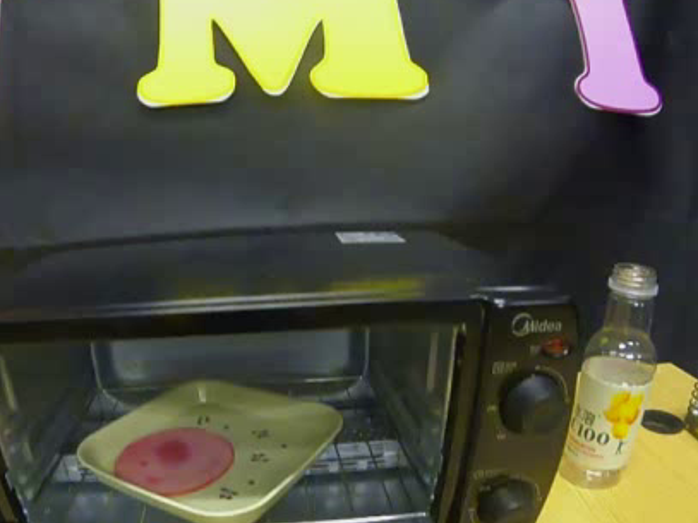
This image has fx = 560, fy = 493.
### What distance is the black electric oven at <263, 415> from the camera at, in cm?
36.3 centimeters

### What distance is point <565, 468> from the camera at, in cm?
38.3 centimeters

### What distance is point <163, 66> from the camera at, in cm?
56.1 centimeters

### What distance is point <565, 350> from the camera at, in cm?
25.5 centimeters

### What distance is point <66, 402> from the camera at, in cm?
33.9 centimeters

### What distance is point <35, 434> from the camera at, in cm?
27.4 centimeters

